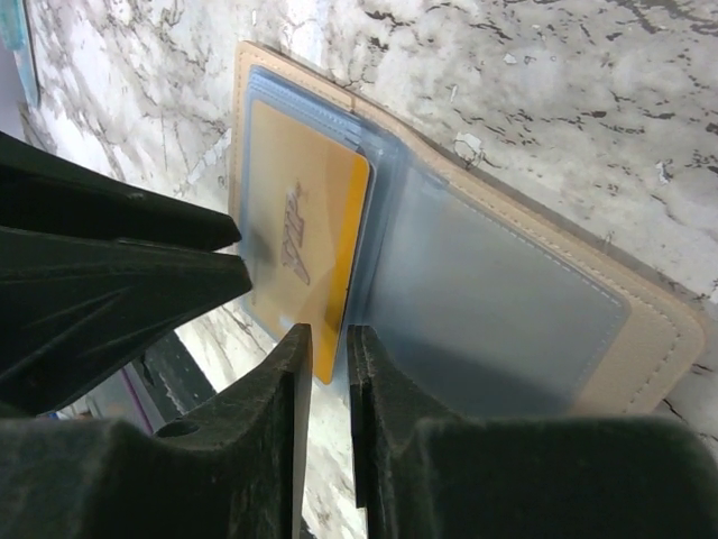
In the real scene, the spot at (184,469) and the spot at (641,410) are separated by 3.6 inches, point to point.
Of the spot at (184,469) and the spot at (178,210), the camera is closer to the spot at (184,469).
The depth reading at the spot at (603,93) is 3.5 inches.
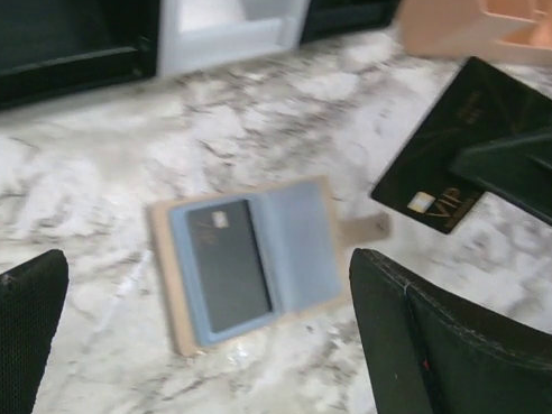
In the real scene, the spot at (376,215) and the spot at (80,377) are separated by 11.0 inches, point to point.
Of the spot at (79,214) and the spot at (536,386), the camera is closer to the spot at (536,386).
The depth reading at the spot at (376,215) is 17.6 inches.
